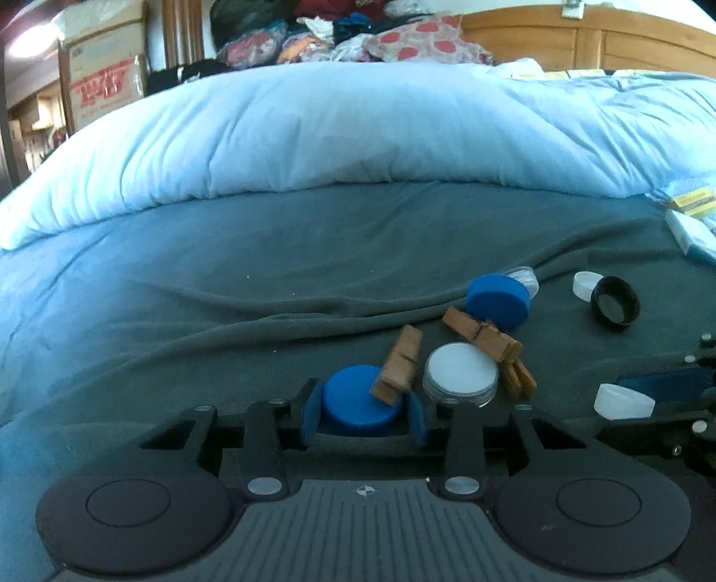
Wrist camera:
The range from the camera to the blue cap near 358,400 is 14.3 centimetres.
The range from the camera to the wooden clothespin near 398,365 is 15.2 centimetres.
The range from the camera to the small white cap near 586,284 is 20.4 centimetres.
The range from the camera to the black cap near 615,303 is 19.1 centimetres.
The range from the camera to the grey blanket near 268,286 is 25.1 centimetres.
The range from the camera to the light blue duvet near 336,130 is 41.8 centimetres.
